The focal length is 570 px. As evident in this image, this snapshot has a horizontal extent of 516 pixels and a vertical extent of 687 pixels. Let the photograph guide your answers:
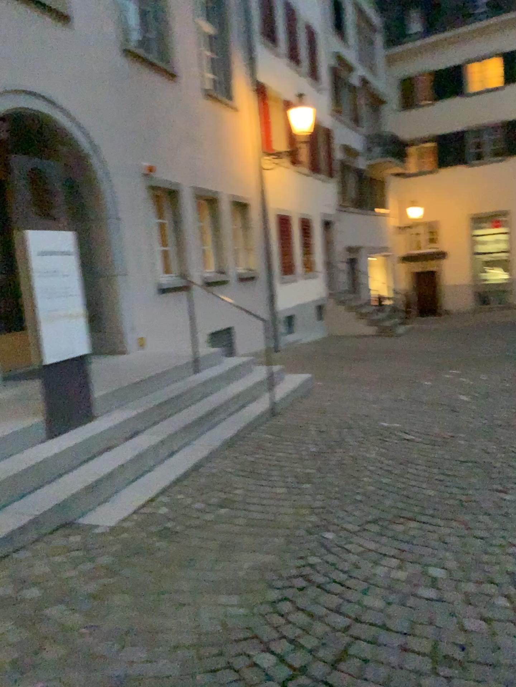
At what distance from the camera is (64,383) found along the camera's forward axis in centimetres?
423

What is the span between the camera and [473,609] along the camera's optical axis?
96.0 inches

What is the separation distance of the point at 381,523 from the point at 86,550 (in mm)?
1659

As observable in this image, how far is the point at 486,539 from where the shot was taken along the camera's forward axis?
3.09m

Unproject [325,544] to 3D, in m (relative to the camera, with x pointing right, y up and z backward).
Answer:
(0.37, -1.12, -3.07)

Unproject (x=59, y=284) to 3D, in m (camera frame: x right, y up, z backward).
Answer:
(-1.46, 0.38, -4.23)

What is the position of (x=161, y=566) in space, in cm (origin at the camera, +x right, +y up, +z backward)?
(-48, -116, -287)

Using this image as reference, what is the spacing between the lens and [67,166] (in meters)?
4.46

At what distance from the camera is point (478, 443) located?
4.73 metres

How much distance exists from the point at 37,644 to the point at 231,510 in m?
1.52

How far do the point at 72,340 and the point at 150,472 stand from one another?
3.70 feet

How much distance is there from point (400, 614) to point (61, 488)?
85.6 inches

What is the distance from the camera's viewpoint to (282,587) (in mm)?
2645

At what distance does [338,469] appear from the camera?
167 inches

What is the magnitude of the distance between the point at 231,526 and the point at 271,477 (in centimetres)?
84

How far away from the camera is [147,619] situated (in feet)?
7.89

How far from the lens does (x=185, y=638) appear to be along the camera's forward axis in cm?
228

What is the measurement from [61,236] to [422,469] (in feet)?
10.4
